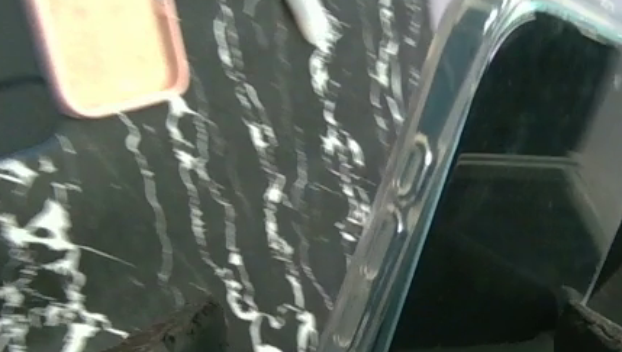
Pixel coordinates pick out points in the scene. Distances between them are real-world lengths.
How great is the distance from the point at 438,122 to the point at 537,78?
0.065 feet

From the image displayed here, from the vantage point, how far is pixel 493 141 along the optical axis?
10.2cm

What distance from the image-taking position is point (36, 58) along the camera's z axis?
0.920ft

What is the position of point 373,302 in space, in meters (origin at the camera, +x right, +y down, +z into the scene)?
(0.011, 0.021, 0.104)

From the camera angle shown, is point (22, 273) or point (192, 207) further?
point (192, 207)

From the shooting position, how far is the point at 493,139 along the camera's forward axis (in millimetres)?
102

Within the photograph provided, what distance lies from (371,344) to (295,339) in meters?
0.34

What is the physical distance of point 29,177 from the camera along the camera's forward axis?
27.8 cm

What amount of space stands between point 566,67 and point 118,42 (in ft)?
0.84

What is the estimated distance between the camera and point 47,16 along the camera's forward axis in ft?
0.94

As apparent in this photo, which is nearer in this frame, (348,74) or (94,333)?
(94,333)

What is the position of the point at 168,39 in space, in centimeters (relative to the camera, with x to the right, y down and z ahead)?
(-7.1, -6.9, 34.4)

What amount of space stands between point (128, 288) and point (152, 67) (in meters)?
0.11

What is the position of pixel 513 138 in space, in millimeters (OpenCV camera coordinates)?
(35, -6, 104)

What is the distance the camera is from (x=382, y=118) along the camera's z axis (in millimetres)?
562

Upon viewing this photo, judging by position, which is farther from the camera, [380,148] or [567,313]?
[380,148]

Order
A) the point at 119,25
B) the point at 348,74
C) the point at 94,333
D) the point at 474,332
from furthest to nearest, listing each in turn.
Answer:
the point at 348,74 > the point at 119,25 > the point at 94,333 > the point at 474,332

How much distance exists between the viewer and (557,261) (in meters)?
0.12

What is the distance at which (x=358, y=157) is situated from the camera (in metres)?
0.52

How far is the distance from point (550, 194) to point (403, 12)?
519 millimetres

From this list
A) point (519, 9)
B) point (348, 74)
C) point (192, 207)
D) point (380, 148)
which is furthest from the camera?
point (380, 148)

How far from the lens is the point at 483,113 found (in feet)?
0.32
